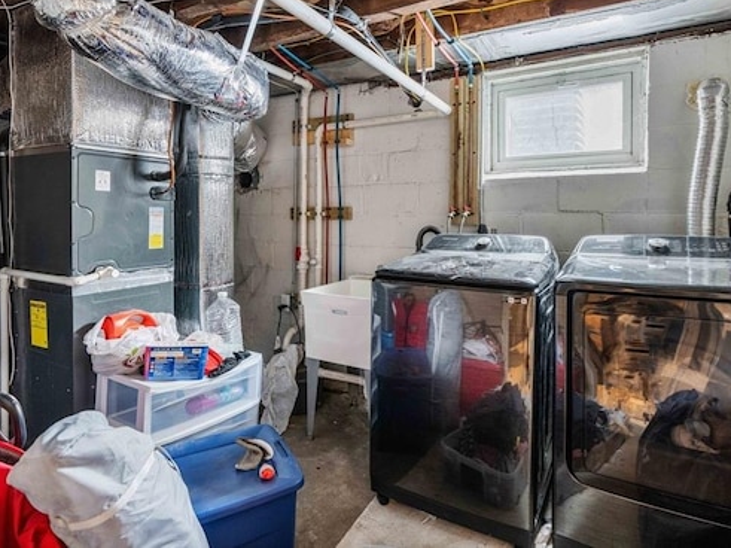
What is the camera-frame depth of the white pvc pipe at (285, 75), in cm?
303.5
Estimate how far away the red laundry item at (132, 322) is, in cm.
201.8
